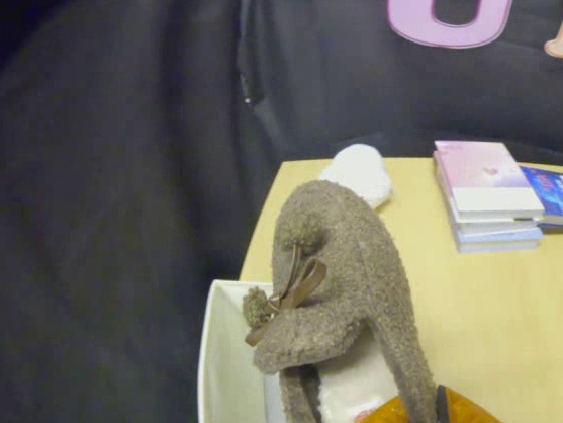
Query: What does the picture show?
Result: A fuzzy brown item with pom-poms and a ribbon bow hangs over an open white box, with a white rounded object and a stack of books or boxes on the table behind it.
Query: How far back from the lens is the open white storage box at [223, 400] (centimetres)? Digits only.
Result: 29.2
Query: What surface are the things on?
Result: They are on a light yellowish, wood-like tabletop in front of dark fabric.
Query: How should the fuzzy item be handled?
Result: Grip its soft body gently, and avoid pulling on the ribbon or pom-poms.
